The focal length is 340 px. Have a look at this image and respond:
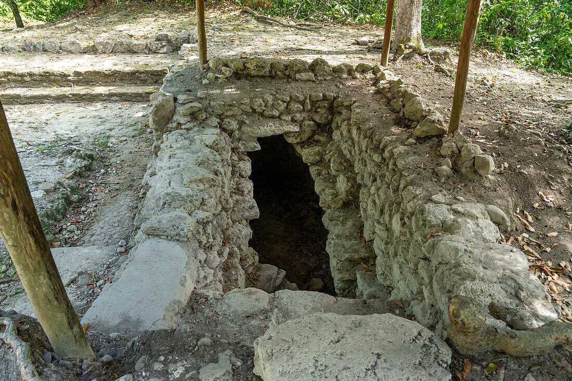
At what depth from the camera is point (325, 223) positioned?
17.0ft

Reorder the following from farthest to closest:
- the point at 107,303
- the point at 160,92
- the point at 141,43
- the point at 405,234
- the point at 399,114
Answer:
the point at 141,43 > the point at 160,92 > the point at 399,114 > the point at 405,234 > the point at 107,303

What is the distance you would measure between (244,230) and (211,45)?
5.49 m

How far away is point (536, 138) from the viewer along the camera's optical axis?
3.67m

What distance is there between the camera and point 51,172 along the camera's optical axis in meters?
4.68

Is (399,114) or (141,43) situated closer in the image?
(399,114)

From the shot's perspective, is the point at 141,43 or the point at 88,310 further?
the point at 141,43

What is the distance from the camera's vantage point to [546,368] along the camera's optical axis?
1.82 metres

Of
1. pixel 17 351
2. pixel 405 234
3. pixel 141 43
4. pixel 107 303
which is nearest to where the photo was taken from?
pixel 17 351

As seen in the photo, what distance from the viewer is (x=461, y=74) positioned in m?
3.41

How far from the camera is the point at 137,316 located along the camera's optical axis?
7.59 ft

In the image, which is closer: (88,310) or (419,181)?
(88,310)

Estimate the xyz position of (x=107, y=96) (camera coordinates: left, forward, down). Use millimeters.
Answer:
(4058, 7695, -2127)

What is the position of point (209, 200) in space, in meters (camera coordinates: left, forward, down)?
(0.81, 3.59, 0.10)

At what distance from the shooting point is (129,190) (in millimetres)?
4668

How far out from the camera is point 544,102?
4980 millimetres

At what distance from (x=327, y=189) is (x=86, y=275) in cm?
336

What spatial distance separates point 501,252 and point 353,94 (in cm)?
344

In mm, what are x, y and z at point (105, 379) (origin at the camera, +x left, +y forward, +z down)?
(1020, 1911, 1065)

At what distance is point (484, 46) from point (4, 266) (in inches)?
366

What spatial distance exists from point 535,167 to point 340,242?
2390 millimetres

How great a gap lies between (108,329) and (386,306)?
7.21 ft

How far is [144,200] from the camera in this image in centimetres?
380
